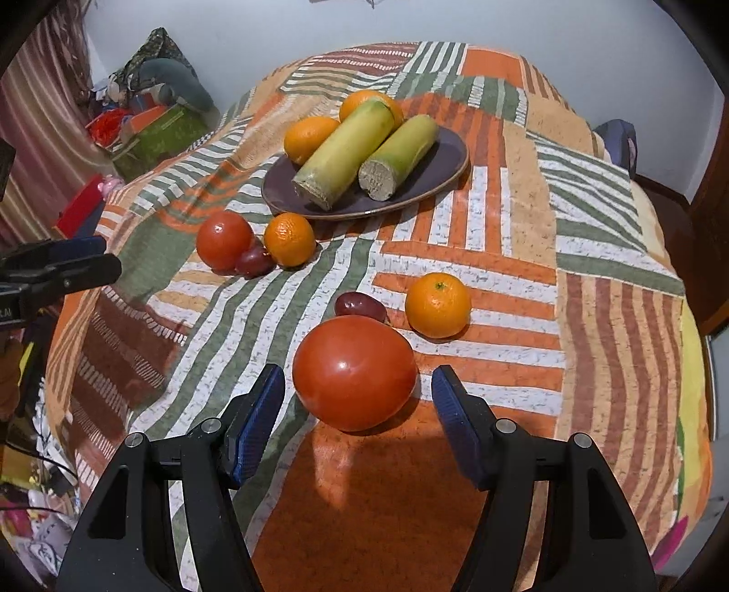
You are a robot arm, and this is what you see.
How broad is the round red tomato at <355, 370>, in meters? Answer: I'd put it at 0.048m.
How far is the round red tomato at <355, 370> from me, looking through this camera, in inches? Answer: It's 3.9in away.
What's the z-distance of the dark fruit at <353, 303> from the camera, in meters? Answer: 0.146m.
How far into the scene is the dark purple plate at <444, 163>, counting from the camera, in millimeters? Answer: Around 207mm.
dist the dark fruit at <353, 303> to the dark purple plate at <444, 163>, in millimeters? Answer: Approximately 152mm.
